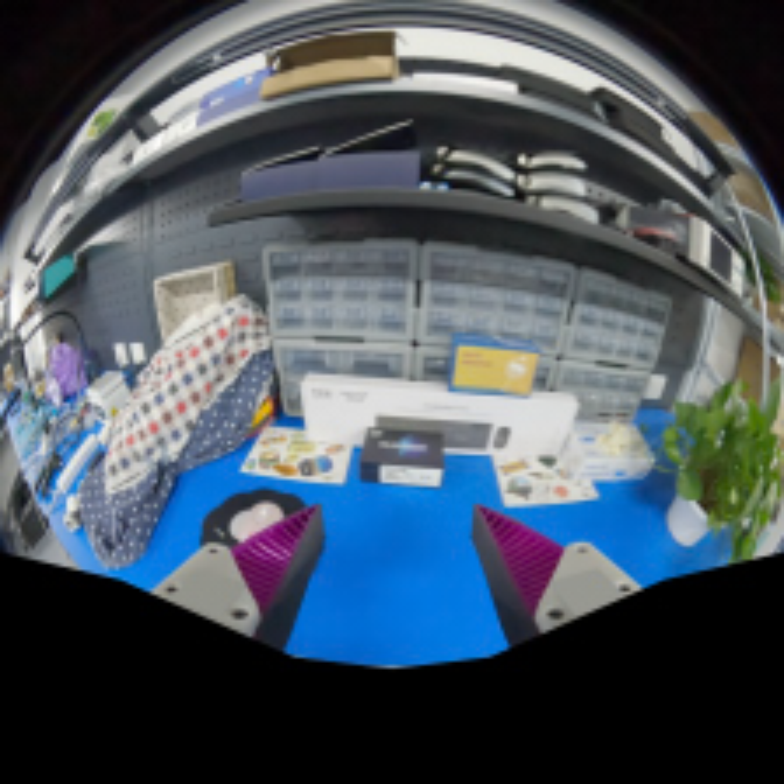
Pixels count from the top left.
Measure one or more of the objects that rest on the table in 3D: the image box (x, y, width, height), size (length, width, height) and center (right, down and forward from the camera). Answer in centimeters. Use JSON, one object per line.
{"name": "black small box", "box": [360, 427, 84, 59], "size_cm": [14.0, 8.9, 5.4], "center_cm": [2.0, 12.4, 54.9]}

